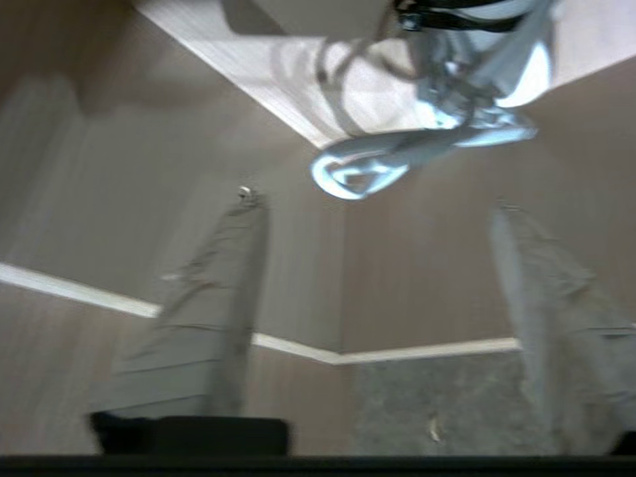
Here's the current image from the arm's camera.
Find the depth of the spot at pixel (477, 204). [cm] Just the number.
21.7
Which sits in front relative to the camera, the spot at pixel (83, 386) or the spot at pixel (348, 383)?
spot at pixel (83, 386)
How far away from the viewer does the spot at pixel (513, 198) sit, in cm? Just the number.
20.9
